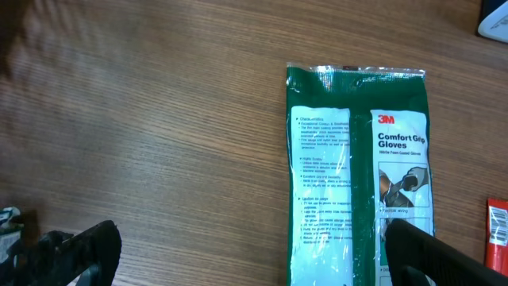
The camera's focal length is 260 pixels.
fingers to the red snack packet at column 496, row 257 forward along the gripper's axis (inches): 3.6
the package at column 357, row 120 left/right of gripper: right
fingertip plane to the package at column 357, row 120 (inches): 5.8
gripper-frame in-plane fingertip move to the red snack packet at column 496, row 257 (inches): right by 8.5, then down by 4.7
